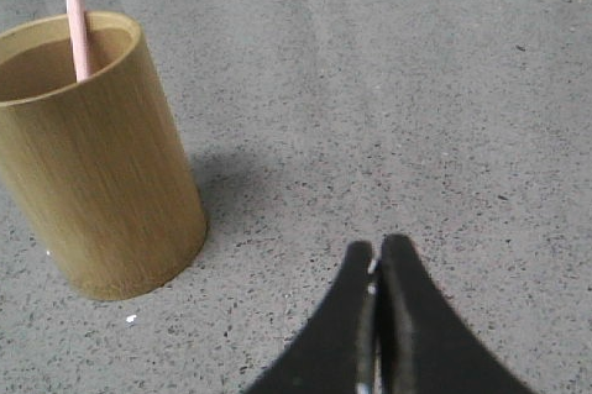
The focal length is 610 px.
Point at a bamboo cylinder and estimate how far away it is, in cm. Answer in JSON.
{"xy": [87, 153], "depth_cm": 26.4}
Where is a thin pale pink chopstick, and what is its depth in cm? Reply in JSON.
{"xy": [80, 40], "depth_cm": 30.1}
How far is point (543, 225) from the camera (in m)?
0.341
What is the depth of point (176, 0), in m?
0.613
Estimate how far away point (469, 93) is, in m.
0.449
